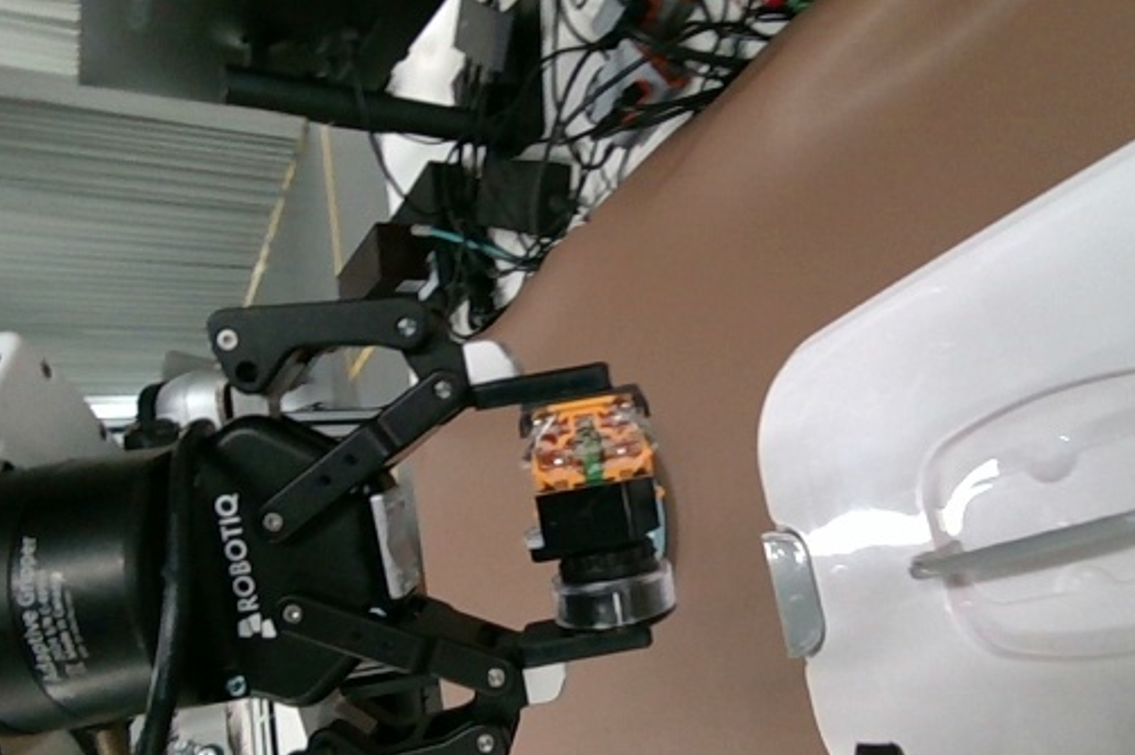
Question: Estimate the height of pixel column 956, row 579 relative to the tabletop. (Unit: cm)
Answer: Its height is 15.2 centimetres.

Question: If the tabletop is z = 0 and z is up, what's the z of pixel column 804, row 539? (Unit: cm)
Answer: Its height is 15.0 centimetres.

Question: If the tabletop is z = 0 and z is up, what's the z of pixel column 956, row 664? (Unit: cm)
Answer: It's 15.1 centimetres up.

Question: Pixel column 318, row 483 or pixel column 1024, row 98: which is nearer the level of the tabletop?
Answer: Pixel column 1024, row 98 is lower.

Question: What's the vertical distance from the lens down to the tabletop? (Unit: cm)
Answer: It's 45.1 centimetres up.

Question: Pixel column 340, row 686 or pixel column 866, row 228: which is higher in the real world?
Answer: Pixel column 340, row 686 is higher.

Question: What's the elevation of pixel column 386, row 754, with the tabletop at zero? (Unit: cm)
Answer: It's 37.9 centimetres up.

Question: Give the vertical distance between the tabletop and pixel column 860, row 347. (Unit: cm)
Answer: Its height is 15.1 centimetres.

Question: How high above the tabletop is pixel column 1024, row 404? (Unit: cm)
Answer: It's 14.9 centimetres up.

